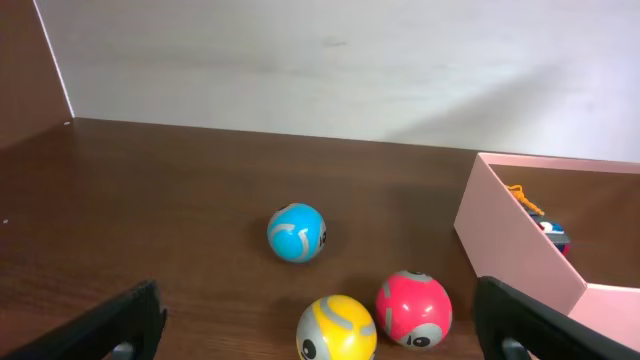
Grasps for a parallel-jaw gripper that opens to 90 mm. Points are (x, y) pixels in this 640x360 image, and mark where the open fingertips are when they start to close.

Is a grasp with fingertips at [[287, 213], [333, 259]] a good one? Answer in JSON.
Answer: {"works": true}

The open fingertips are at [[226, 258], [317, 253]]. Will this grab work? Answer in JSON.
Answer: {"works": false, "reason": "slips"}

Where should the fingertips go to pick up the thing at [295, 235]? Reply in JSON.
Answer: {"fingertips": [[255, 239], [338, 234]]}

